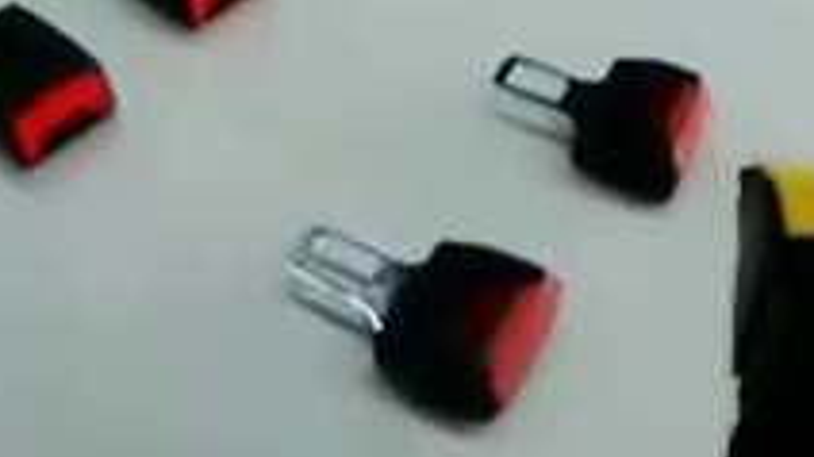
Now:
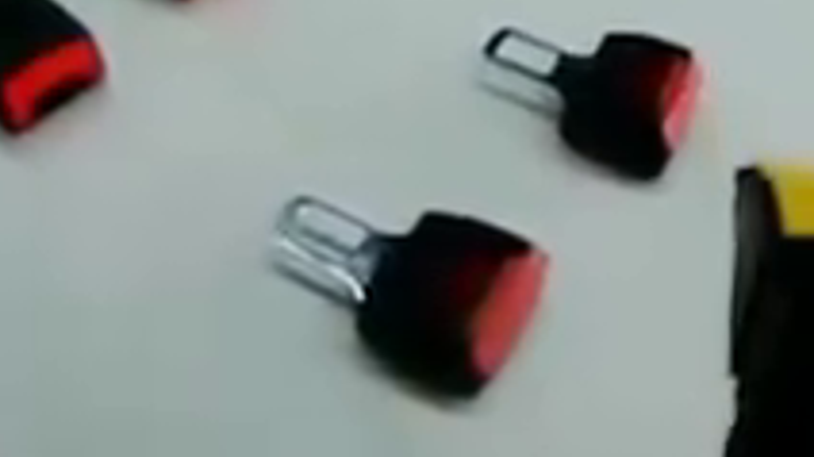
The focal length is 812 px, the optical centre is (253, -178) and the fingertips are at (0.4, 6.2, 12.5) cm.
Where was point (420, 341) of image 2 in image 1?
[437, 369]
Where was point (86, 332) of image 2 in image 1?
[100, 363]
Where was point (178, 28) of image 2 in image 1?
[188, 59]
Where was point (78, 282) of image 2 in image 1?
[92, 314]
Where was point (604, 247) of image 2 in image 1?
[616, 272]
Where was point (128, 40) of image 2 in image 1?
[138, 72]
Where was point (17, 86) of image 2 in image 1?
[28, 120]
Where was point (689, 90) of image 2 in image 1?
[697, 114]
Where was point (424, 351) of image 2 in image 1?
[440, 379]
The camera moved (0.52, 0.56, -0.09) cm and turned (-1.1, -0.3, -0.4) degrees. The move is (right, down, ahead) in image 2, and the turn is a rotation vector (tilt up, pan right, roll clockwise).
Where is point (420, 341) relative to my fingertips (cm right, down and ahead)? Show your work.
In image 1: (437, 369)
Lens distortion: too large to triangulate
Estimated depth ≈ 19.7 cm
Right of the camera ≈ 4.8 cm
Down from the camera ≈ 15.1 cm
From the fingertips = (right, down, depth) − fingertips = (4.8, 15.1, 19.7) − (0.4, 6.2, 12.5) = (4.4, 8.9, 7.2) cm
Would closing now pinch that exact spot? no
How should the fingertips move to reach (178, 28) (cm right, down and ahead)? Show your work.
In image 1: (188, 59)
Lens distortion: too large to triangulate
Estimated depth ≈ 35.3 cm
Right of the camera ≈ -3.4 cm
Down from the camera ≈ 9.2 cm
From the fingertips = (right, down, depth) − fingertips = (-3.4, 9.2, 35.3) − (0.4, 6.2, 12.5) = (-3.8, 3.0, 22.8) cm
Would closing now pinch that exact spot? no
